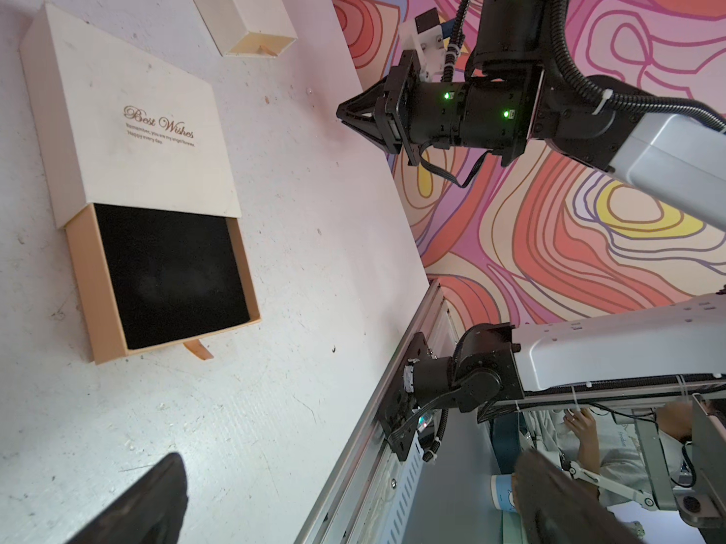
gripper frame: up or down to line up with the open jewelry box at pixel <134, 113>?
Shift up.
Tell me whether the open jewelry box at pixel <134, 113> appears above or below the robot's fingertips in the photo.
The open jewelry box at pixel <134, 113> appears above the robot's fingertips in the photo.
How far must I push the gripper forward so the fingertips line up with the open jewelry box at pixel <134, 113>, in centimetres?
Approximately 13.5 centimetres.
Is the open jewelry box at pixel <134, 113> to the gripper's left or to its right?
Hmm, left.
